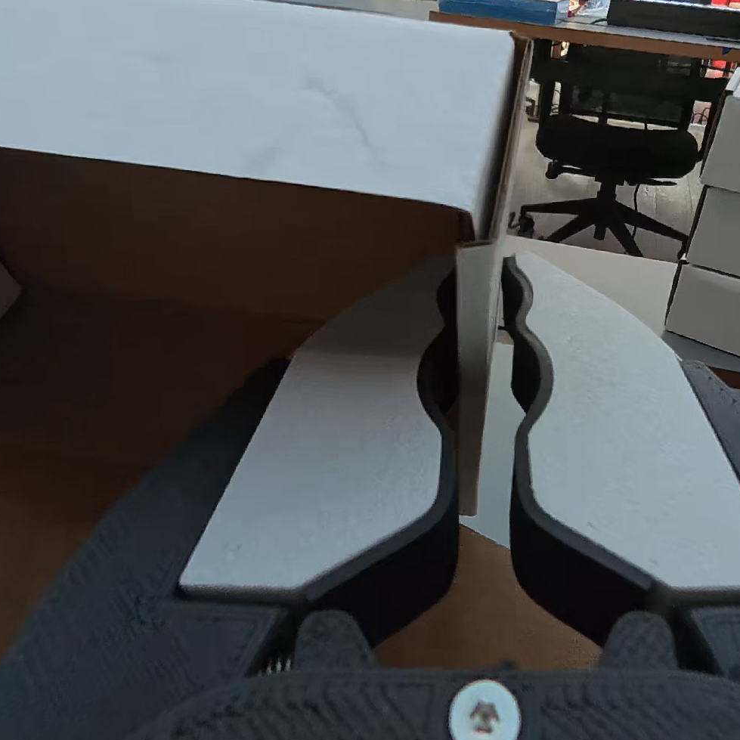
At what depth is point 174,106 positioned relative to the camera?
0.304ft

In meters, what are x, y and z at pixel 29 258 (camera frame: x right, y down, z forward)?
(-0.101, -0.037, 0.209)

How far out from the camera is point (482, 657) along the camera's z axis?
0.20 meters

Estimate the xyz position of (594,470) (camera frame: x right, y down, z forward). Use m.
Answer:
(0.029, 0.012, 0.074)

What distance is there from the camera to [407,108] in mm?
88

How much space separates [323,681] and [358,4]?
2.10 m

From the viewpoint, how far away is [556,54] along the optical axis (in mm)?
1518

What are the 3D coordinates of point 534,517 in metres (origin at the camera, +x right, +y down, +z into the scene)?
(0.020, 0.017, 0.071)

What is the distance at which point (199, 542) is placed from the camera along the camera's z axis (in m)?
0.08

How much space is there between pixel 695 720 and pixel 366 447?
47mm

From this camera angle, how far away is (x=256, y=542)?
75 millimetres

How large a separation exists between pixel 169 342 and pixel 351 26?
0.450 feet

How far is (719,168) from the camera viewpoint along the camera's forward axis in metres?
0.31

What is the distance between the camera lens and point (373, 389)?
0.300ft

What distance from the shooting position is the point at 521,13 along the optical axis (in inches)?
52.96
